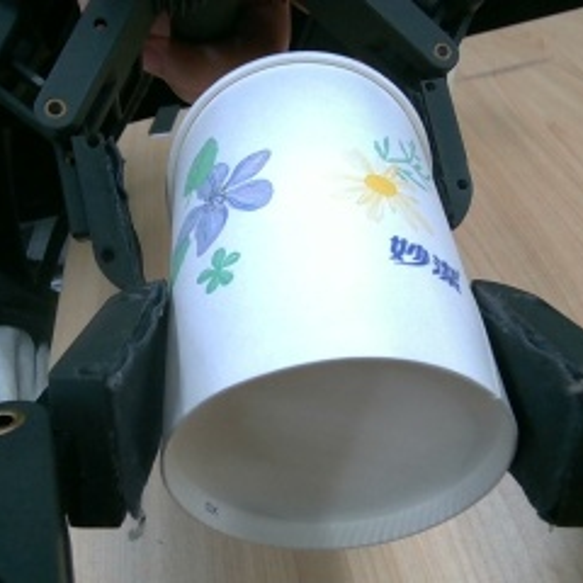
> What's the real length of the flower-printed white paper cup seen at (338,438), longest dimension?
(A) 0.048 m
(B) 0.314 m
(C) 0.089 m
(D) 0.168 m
C
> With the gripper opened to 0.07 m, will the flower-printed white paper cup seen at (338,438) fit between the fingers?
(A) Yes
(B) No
A
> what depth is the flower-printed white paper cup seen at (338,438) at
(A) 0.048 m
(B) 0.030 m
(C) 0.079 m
C
